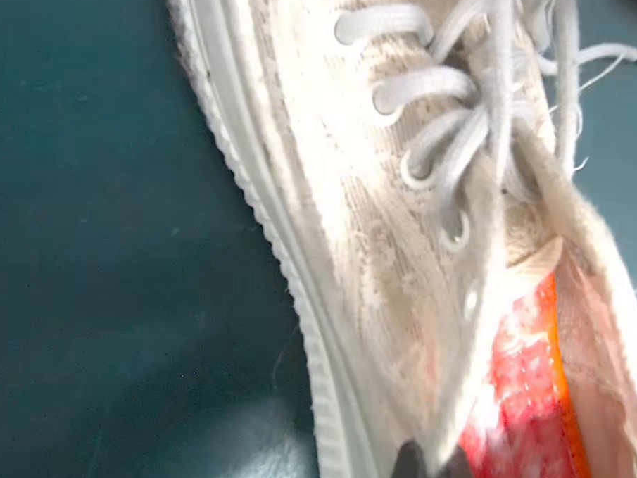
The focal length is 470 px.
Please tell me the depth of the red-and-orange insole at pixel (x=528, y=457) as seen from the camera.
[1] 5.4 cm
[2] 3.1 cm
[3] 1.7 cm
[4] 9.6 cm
4
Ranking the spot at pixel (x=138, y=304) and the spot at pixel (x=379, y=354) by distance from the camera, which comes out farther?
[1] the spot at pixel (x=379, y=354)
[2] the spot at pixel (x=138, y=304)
2
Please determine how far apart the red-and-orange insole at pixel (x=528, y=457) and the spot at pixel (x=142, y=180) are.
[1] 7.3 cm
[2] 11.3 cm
2
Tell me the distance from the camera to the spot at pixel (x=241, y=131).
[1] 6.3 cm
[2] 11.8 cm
2
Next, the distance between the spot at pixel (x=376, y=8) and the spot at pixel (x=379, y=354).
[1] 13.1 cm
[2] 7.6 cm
2
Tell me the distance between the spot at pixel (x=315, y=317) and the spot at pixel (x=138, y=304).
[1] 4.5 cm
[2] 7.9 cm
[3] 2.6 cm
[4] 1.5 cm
1
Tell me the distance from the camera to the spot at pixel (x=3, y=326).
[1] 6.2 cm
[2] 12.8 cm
2
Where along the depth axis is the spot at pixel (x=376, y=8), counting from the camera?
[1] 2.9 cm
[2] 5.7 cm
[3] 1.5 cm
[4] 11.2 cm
4
